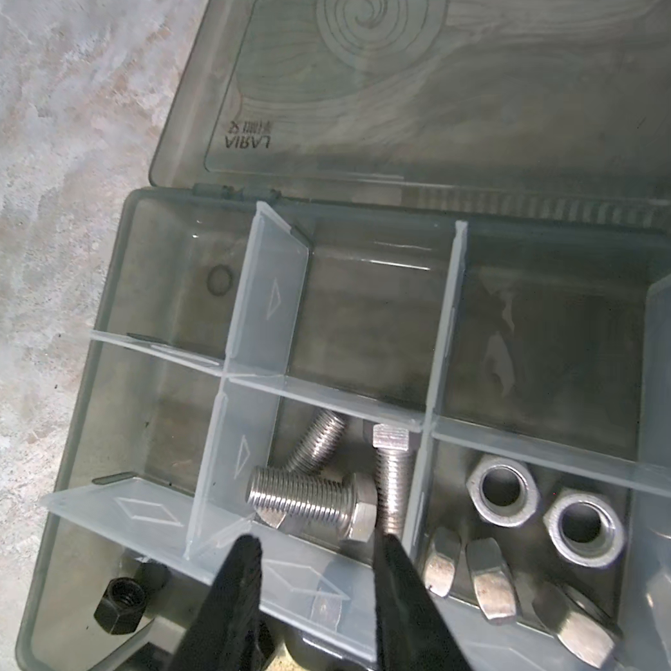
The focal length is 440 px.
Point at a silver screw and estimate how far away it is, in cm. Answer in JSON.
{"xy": [315, 499], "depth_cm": 17.4}
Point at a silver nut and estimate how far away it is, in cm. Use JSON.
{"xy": [512, 512], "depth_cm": 16.2}
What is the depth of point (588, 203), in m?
0.179
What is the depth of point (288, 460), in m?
0.194
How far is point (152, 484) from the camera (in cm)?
21.9
